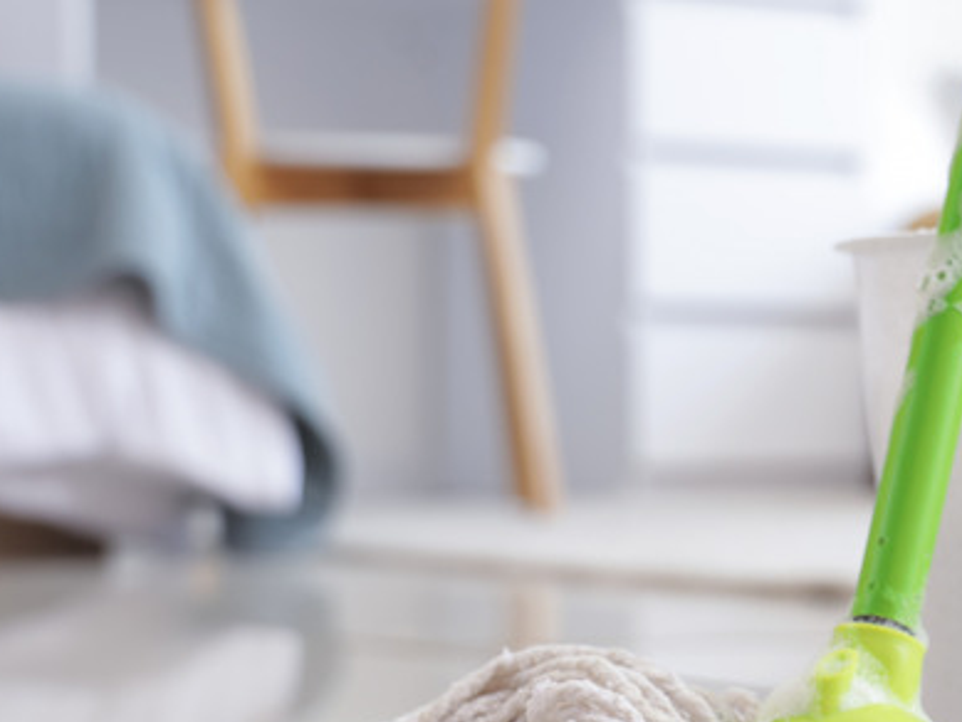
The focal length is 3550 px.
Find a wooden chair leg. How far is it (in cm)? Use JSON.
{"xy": [518, 347], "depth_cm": 439.4}
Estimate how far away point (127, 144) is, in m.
3.436
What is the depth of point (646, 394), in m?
5.350
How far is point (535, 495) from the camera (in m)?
4.408
